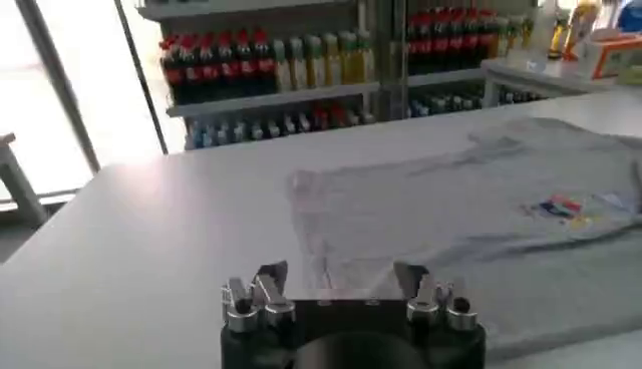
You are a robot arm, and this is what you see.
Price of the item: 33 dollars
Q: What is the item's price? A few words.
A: 33 dollars
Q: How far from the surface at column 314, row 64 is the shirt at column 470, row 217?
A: 1.13 m
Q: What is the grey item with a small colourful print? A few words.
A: A grey shirt
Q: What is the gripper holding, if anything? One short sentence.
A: The gripper doesn't appear to be holding anything.
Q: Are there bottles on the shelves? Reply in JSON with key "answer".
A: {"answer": "yes"}
